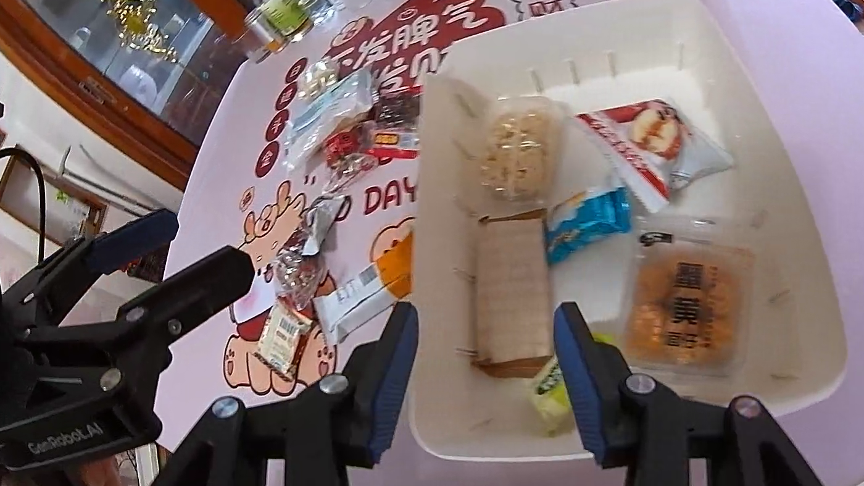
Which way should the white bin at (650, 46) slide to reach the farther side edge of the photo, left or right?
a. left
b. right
a
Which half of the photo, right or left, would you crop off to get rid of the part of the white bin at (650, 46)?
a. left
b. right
b
